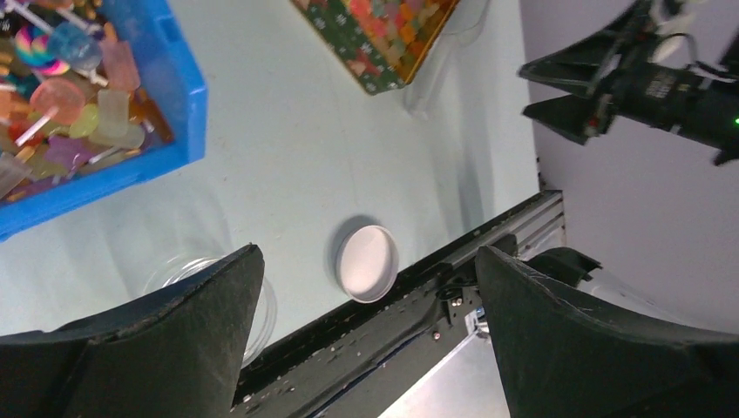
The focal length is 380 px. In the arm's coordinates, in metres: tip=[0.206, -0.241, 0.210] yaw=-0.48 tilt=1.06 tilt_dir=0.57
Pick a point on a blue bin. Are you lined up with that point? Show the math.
Blue bin: at (170, 65)
Spot straight below the gripper: (201, 227)
Gap right in the picture ≈ -0.047 m
Gap up in the picture ≈ 0.092 m
Picture right, in the arm's axes = (cos(yaw), sin(yaw)) = (cos(-0.48), sin(-0.48)) = (0.887, -0.462)
Picture up, in the arm's axes = (-sin(yaw), cos(yaw)) = (0.462, 0.887)
Move = gap right × picture right + gap up × picture up = -0.047 × (0.887, -0.462) + 0.092 × (0.462, 0.887) = (0.001, 0.103) m
New position = tip + move = (0.206, -0.241) + (0.001, 0.103) = (0.207, -0.138) m
Length of the move = √(0.001² + 0.103²) = 0.103 m
Lined up (within 0.02 m)? 0.103 ≥ 0.02, so no
